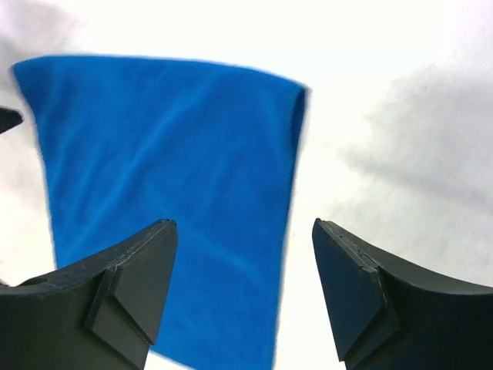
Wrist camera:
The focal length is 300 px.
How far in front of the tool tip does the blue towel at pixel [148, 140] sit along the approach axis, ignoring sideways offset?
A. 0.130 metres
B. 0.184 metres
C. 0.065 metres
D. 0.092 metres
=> A
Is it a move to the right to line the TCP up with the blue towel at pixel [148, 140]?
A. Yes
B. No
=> B
